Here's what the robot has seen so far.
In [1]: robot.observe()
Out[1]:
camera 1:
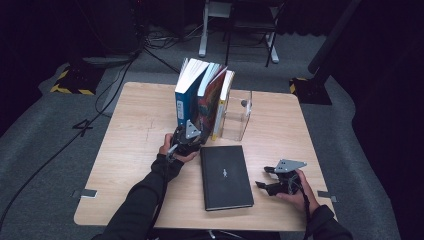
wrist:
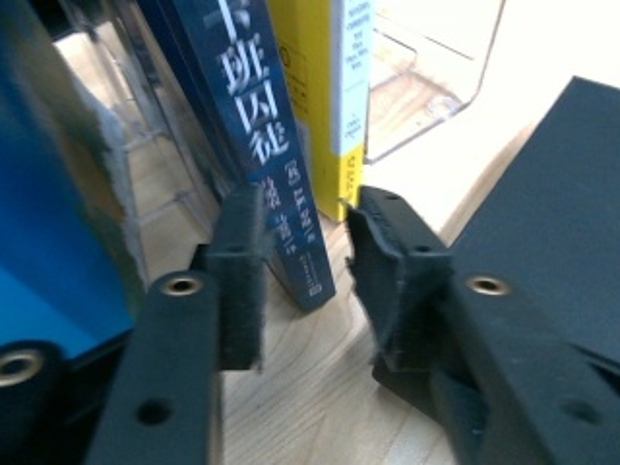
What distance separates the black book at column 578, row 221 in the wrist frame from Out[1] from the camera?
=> around 0.143 m
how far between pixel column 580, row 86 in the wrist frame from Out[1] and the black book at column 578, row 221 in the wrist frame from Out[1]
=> around 0.074 m
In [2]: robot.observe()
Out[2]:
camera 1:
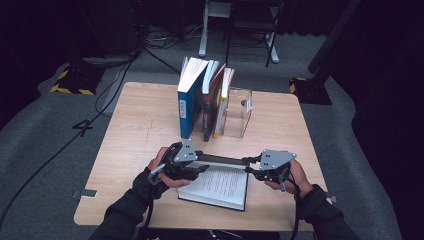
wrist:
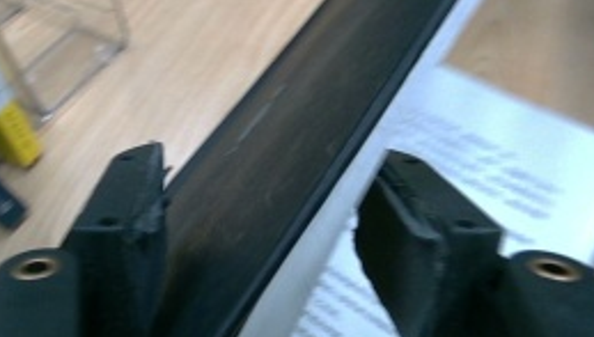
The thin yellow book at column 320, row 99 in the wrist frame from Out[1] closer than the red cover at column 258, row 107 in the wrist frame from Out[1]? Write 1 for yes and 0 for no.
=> 0
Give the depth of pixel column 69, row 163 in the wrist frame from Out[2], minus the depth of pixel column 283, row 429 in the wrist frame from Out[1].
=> 0.116 m
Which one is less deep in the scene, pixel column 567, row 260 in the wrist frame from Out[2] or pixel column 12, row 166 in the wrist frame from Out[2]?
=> pixel column 567, row 260 in the wrist frame from Out[2]
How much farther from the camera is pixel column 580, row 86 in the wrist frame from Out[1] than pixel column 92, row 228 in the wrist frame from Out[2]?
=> 0.109 m
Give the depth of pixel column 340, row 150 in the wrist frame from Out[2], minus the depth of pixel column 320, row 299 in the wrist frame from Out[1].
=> -0.073 m
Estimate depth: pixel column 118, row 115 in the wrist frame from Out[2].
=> around 0.283 m
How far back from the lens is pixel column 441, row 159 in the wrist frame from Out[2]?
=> around 0.261 m
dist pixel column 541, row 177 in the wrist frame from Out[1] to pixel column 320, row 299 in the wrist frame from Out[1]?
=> around 0.092 m
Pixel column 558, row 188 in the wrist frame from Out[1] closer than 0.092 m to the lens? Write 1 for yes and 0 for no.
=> 0
